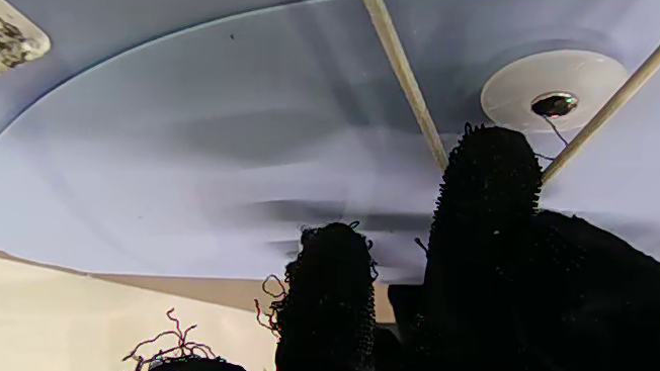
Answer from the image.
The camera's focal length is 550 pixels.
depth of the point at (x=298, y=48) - 0.094 meters.
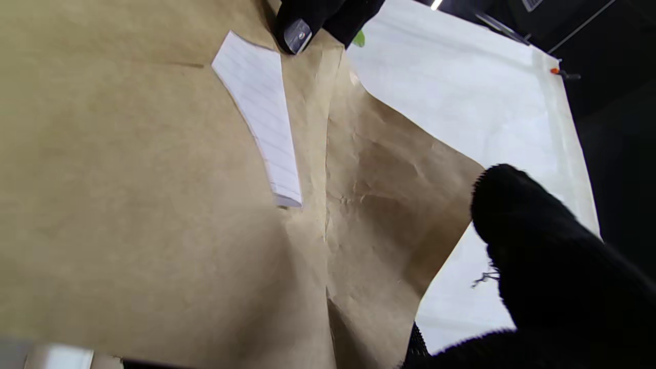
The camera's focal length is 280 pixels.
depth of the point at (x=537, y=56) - 1.004 meters.
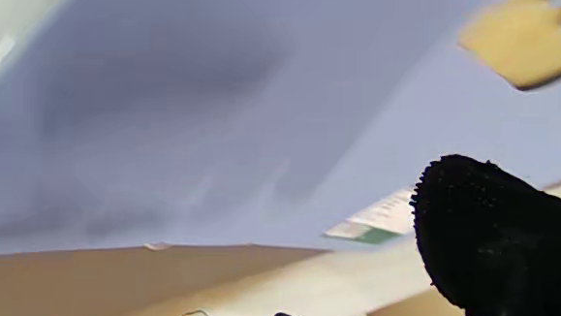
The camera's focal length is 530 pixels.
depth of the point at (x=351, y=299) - 0.449 meters.
